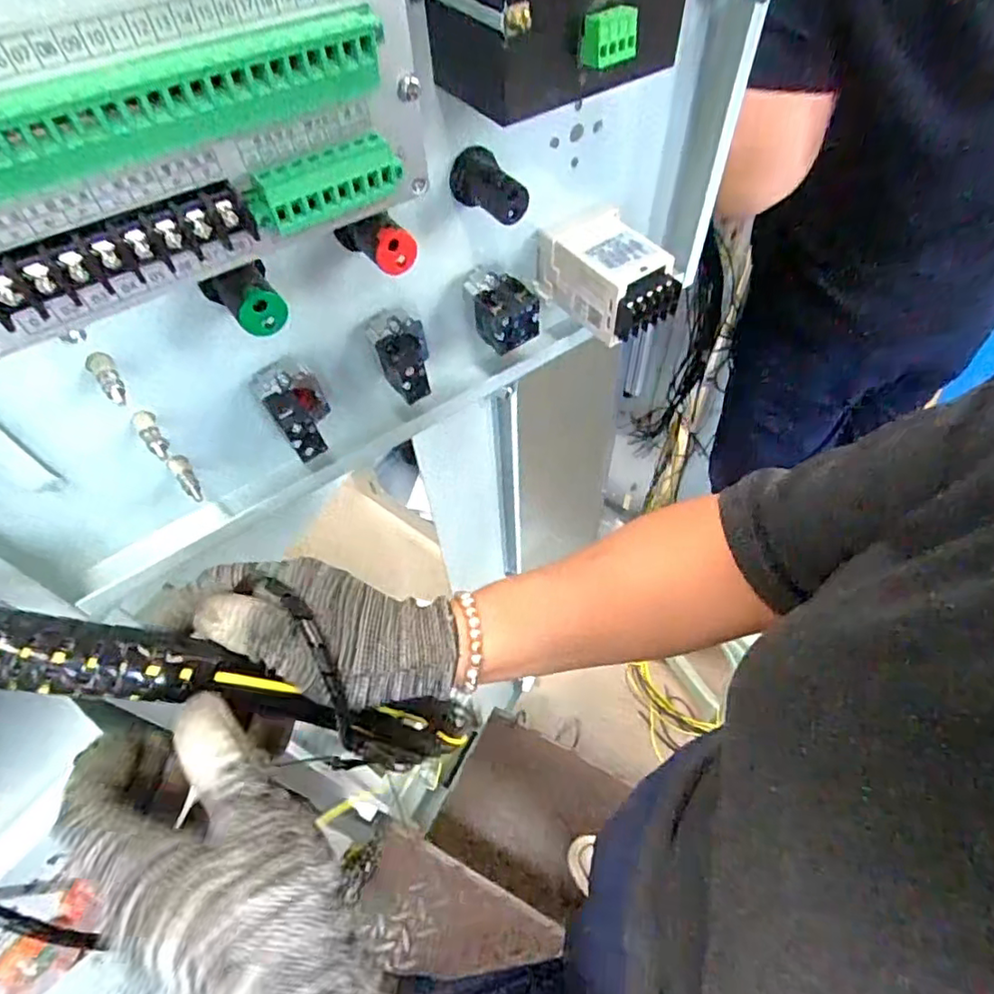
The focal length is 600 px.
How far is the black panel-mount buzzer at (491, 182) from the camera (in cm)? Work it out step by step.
Edges: (456, 156), (518, 222)
Physical size ≈ 4.6 cm
Size in the image = sqrt((518 - 456)^2 + (222 - 156)^2) = 91 px
Distance = focal length * physical size / size in the image = 600 * 4.6 / 91 = 30.3 cm
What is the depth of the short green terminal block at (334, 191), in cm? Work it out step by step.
Edges: (250, 212), (400, 160)
Physical size ≈ 4.8 cm
Size in the image = sqrt((400 - 250)^2 + (212 - 160)^2) = 159 px
Distance = focal length * physical size / size in the image = 600 * 4.8 / 159 = 18.1 cm
